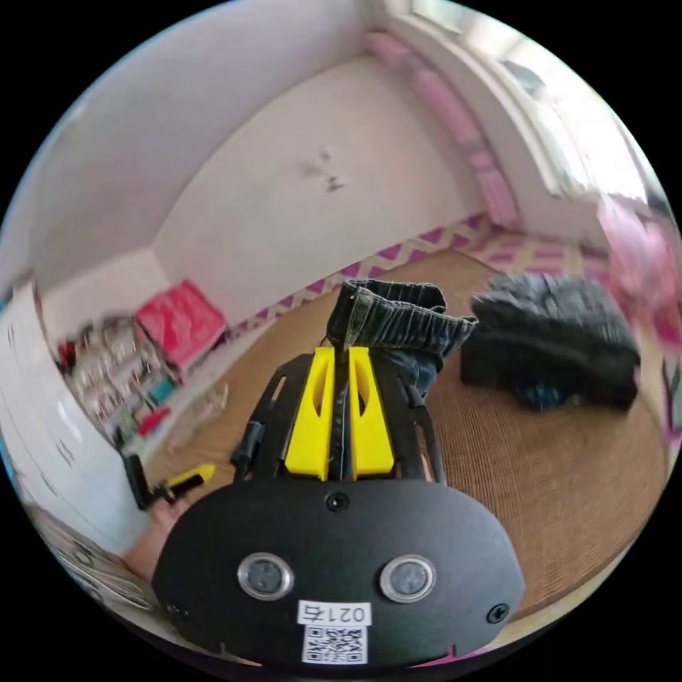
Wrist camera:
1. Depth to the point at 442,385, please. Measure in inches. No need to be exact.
26 in
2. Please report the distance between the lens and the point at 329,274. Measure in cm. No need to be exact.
299 cm
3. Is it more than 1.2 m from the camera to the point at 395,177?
yes
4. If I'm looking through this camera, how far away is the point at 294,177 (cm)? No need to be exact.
229 cm
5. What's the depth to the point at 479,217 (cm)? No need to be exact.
206 cm
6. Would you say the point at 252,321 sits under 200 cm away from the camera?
no
